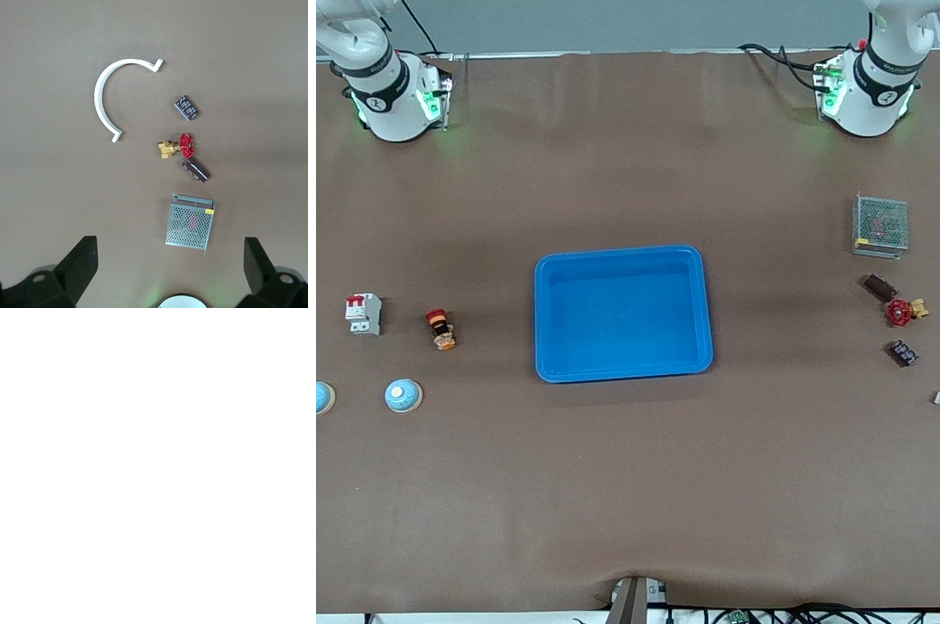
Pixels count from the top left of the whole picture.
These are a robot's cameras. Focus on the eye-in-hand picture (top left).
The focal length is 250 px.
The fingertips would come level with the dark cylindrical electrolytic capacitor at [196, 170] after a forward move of 38.4 centimeters.
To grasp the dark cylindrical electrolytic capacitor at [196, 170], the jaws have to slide right.
